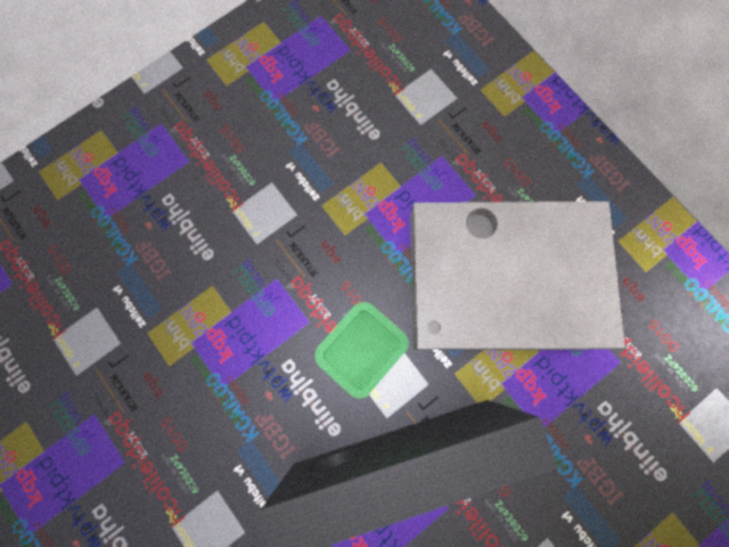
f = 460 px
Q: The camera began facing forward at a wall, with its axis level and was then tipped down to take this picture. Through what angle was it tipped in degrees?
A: 79
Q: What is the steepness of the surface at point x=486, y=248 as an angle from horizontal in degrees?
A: 0
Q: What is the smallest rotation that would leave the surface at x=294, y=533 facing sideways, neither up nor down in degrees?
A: 90
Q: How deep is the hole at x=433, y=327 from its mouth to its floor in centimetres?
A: 0.6
